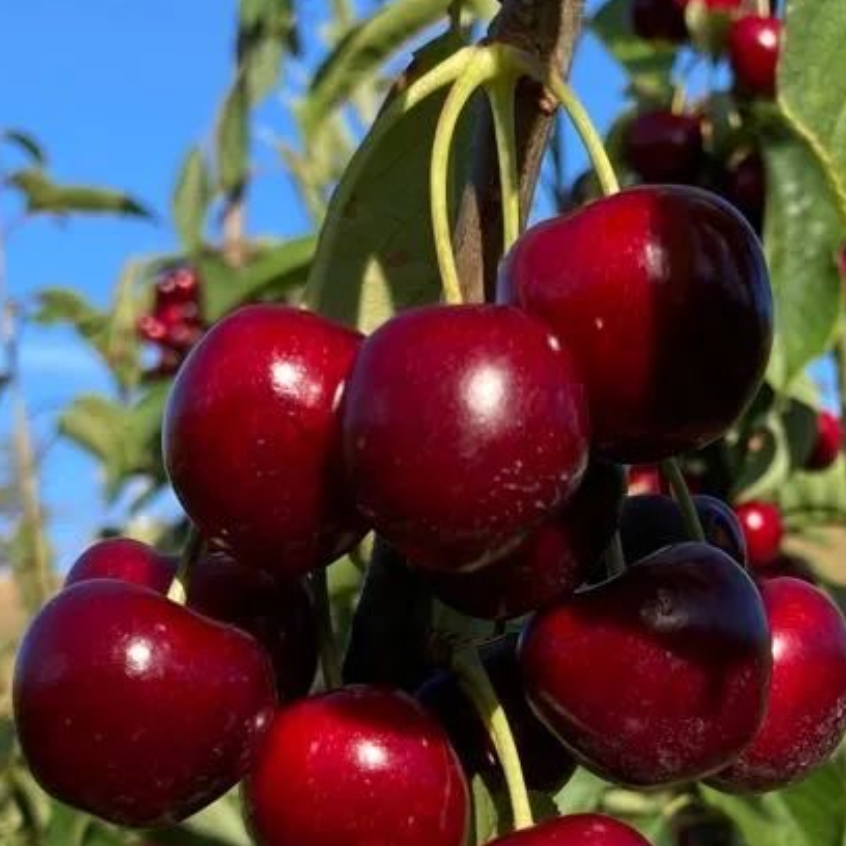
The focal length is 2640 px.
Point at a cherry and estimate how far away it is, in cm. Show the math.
Pixel: (650, 312)
Endpoints: (583, 206), (726, 430)
Size in pixels = sqrt((726 - 583)^2 + (430 - 206)^2) = 266 px
True size: about 2.7 cm
Depth = focal length * true size / size in pixels = 2640 * 2.7 / 266 = 26.8 cm
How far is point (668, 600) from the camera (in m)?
0.274
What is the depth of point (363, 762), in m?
0.273
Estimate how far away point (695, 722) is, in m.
0.276
